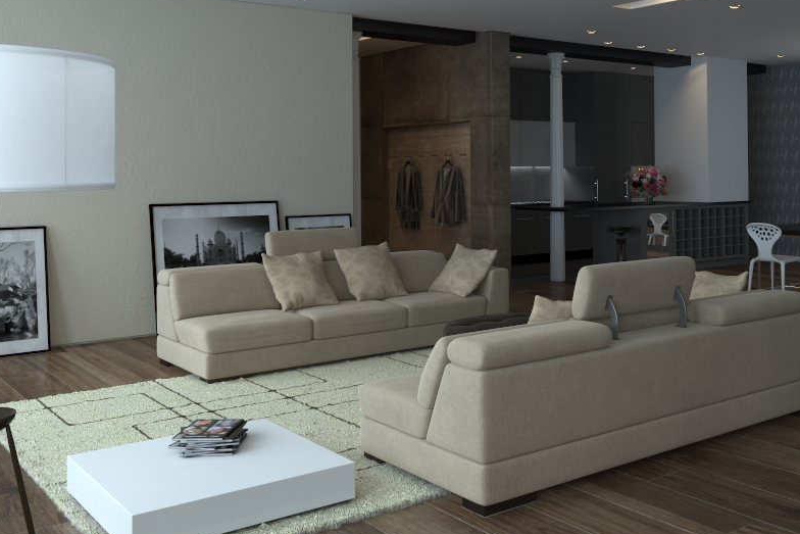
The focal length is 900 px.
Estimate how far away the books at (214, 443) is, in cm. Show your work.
Opposite edges: (183, 452), (244, 438)
Actual size ≈ 28.1 cm
Size in pixels = √((244 - 183)² + (452 - 438)²) = 63 px
Depth = focal length · actual size / size in pixels = 900 · 28.1 / 63 = 401.4 cm
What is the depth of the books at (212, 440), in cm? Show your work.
Opposite edges: (178, 445), (246, 431)
Actual size ≈ 31.0 cm
Size in pixels = √((246 - 178)² + (445 - 431)²) = 69 px
Depth = focal length · actual size / size in pixels = 900 · 31.0 / 69 = 404.3 cm
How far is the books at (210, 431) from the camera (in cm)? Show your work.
Opposite edges: (179, 431), (242, 429)
Actual size ≈ 28.1 cm
Size in pixels = √((242 - 179)² + (431 - 429)²) = 63 px
Depth = focal length · actual size / size in pixels = 900 · 28.1 / 63 = 401.4 cm
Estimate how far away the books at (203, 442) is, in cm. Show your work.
Opposite edges: (169, 445), (246, 435)
Actual size ≈ 34.9 cm
Size in pixels = √((246 - 169)² + (445 - 435)²) = 78 px
Depth = focal length · actual size / size in pixels = 900 · 34.9 / 78 = 402.7 cm
